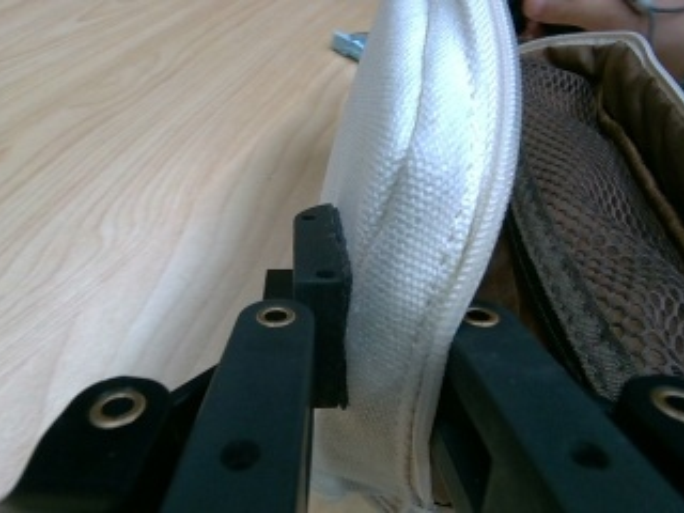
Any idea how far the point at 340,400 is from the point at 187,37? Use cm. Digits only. 31.2
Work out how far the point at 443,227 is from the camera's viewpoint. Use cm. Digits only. 8.2
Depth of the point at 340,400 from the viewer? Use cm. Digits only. 9.1
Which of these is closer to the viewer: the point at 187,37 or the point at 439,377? point at 439,377
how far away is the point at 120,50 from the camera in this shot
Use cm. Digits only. 29.4
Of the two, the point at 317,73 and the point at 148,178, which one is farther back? point at 317,73
